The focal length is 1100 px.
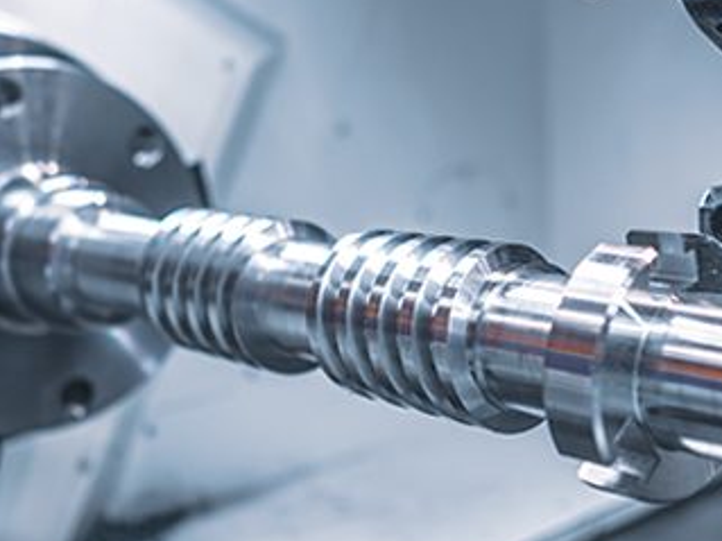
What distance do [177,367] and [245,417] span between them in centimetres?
15

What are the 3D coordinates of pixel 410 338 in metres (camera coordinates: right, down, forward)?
(0.03, 0.04, 0.60)

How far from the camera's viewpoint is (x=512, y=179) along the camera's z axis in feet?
6.51

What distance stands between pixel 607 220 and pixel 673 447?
149cm

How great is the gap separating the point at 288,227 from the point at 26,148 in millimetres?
425

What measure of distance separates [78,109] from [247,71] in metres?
0.45

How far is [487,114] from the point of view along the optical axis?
1.93 meters

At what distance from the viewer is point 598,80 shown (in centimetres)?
190

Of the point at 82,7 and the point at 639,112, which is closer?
the point at 82,7

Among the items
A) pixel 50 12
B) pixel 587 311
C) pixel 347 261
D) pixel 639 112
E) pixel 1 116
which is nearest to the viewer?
pixel 587 311

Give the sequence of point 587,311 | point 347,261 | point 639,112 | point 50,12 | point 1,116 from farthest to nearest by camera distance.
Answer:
point 639,112, point 50,12, point 1,116, point 347,261, point 587,311

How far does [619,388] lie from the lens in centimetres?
48

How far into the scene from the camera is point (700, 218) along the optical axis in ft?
2.00

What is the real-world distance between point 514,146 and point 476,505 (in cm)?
70

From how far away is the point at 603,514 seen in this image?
1520mm

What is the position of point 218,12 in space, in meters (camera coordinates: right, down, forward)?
(-0.19, -0.36, 1.55)

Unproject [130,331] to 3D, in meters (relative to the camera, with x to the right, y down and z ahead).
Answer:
(-0.23, 0.06, 1.16)

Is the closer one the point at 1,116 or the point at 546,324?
the point at 546,324

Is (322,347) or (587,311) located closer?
(587,311)

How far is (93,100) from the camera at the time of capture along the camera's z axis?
114 cm

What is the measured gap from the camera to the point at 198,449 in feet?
5.29

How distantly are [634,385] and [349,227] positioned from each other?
129cm

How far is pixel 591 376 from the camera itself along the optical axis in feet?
1.61
